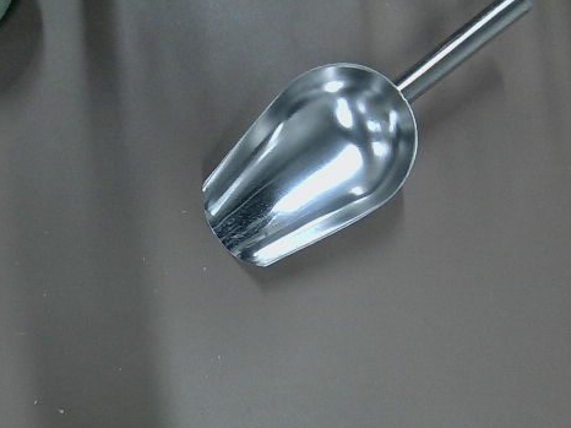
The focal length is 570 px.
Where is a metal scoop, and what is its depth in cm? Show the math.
Pixel: (326, 155)
Opposite edges: (323, 66), (414, 158)
Size in pixels = √((414 - 323)² + (158 - 66)²) = 129 px
True size ≈ 8.2 cm
Distance from the camera = focal length × true size / size in pixels = 570 × 8.2 / 129 = 36.2 cm
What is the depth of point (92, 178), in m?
0.404
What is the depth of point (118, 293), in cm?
40.3
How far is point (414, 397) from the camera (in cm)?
39.7
